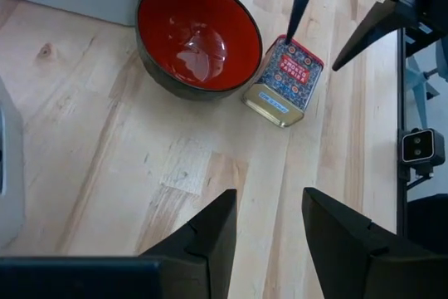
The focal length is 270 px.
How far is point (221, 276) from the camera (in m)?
0.072
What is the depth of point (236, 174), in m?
0.286
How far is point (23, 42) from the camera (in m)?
0.234
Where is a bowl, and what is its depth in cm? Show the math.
Pixel: (199, 41)
Edge pixels: (139, 50), (262, 50)
Size in pixels = 262 - 139 = 123 px
Physical size ≈ 11.1 cm
Distance = focal length · physical size / size in pixels = 270 · 11.1 / 123 = 24.4 cm
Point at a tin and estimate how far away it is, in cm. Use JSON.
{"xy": [284, 71], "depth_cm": 29.2}
